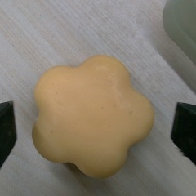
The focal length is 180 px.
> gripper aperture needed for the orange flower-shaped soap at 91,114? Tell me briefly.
I'd say 0.059 meters.
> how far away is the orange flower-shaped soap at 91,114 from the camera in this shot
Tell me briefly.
Estimated at 0.088 meters.
